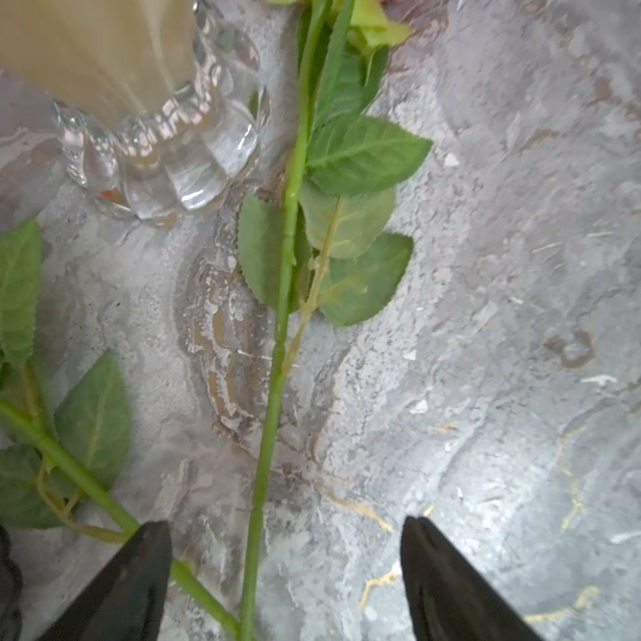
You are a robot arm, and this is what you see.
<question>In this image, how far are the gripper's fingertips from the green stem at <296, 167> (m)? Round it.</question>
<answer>It's 0.11 metres.</answer>
